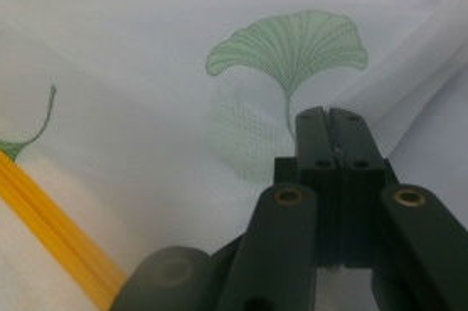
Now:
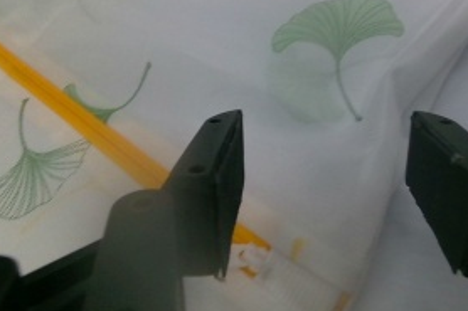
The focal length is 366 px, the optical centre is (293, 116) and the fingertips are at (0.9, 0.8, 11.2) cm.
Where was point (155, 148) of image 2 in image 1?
[68, 198]
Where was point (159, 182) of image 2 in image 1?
[67, 244]
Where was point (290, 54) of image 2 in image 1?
[229, 82]
